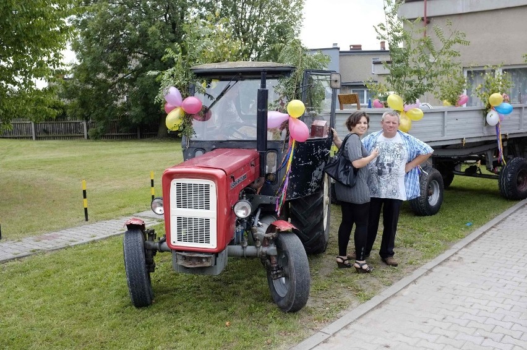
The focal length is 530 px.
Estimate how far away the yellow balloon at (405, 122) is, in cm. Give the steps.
Edges: (404, 113), (402, 131)
Physical size ≈ 28.6 cm
Size in pixels = √((404 - 402)² + (131 - 113)²) = 18 px
Depth = focal length · physical size / size in pixels = 530 · 28.6 / 18 = 842.1 cm
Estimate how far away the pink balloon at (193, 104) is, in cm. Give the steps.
Edges: (181, 105), (202, 105)
Physical size ≈ 23.1 cm
Size in pixels = 202 - 181 = 21 px
Depth = focal length · physical size / size in pixels = 530 · 23.1 / 21 = 583.0 cm
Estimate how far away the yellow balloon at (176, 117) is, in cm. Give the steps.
Edges: (175, 108), (175, 131)
Physical size ≈ 25.7 cm
Size in pixels = 131 - 108 = 23 px
Depth = focal length · physical size / size in pixels = 530 · 25.7 / 23 = 592.2 cm
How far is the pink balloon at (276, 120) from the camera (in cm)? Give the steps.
Edges: (267, 116), (289, 116)
Physical size ≈ 22.9 cm
Size in pixels = 289 - 267 = 22 px
Depth = focal length · physical size / size in pixels = 530 · 22.9 / 22 = 551.7 cm
